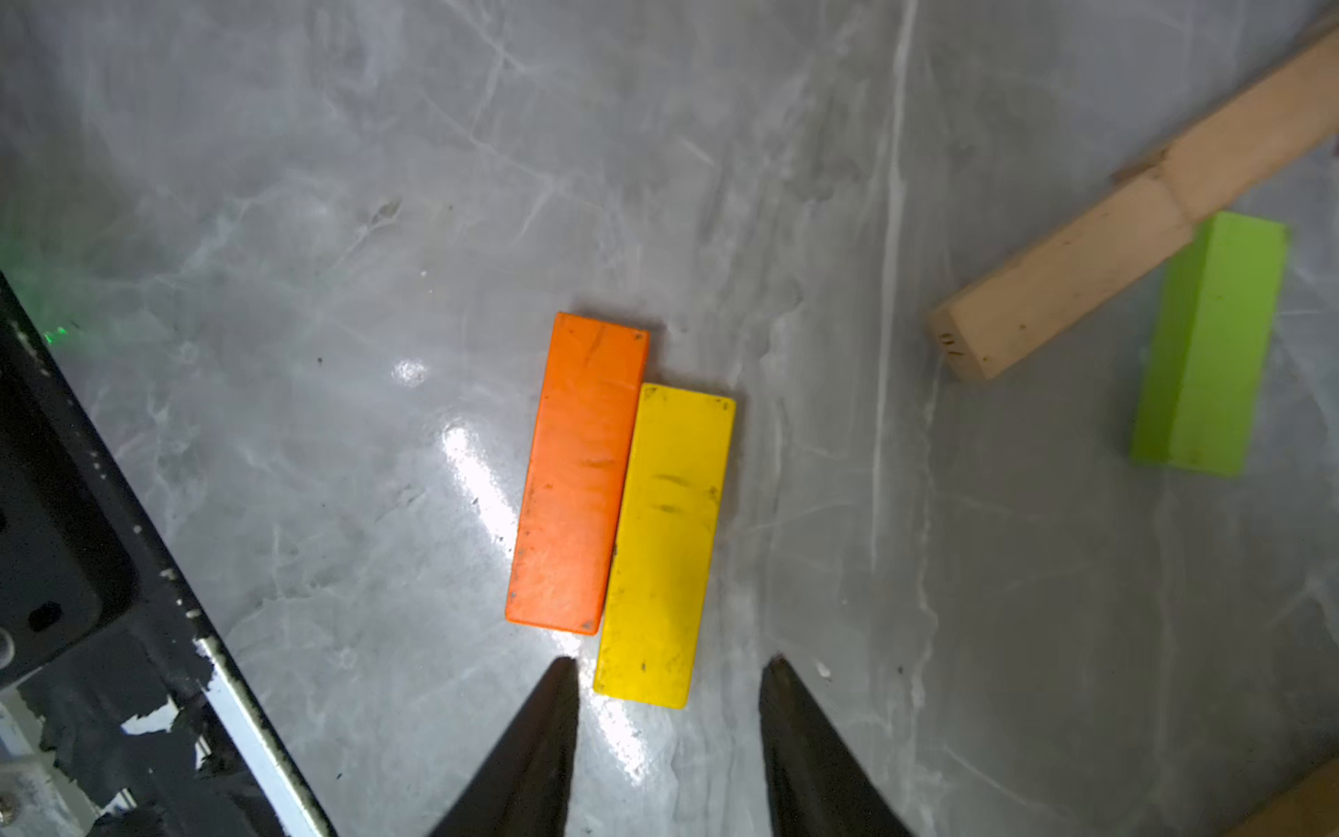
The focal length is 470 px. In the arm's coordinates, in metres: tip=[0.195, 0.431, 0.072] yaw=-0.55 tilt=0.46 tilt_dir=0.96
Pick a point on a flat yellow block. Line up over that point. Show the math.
Flat yellow block: pixel (667, 536)
Going straight down, the gripper lands at: (664, 596)
Gap right in the image ≈ 0.001 m
Gap up in the image ≈ 0.017 m
Image right, in the arm's axes = (cos(yaw), sin(yaw)) = (cos(-0.55), sin(-0.55)) = (0.853, -0.523)
Image up, in the arm's axes = (-sin(yaw), cos(yaw)) = (0.523, 0.853)
Move = gap right × image right + gap up × image up = 0.001 × (0.853, -0.523) + 0.017 × (0.523, 0.853) = (0.010, 0.014) m
New position = tip + move = (0.195, 0.431) + (0.010, 0.014) = (0.205, 0.445) m
Length of the move = √(0.010² + 0.014²) = 0.017 m
Lined up before moving (within 0.02 m)? 0.017 < 0.02, so yes
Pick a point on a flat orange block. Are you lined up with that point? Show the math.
Flat orange block: pixel (579, 471)
Going straight down, the gripper lands at: (664, 596)
Gap right in the image ≈ -0.025 m
Gap up in the image ≈ 0.035 m
Image right, in the arm's axes = (cos(yaw), sin(yaw)) = (cos(-0.55), sin(-0.55)) = (0.853, -0.523)
Image up, in the arm's axes = (-sin(yaw), cos(yaw)) = (0.523, 0.853)
Move = gap right × image right + gap up × image up = -0.025 × (0.853, -0.523) + 0.035 × (0.523, 0.853) = (-0.003, 0.043) m
New position = tip + move = (0.195, 0.431) + (-0.003, 0.043) = (0.192, 0.474) m
Length of the move = √((-0.003)² + 0.043²) = 0.043 m
Lined up (within 0.02 m)? 0.043 ≥ 0.02, so no
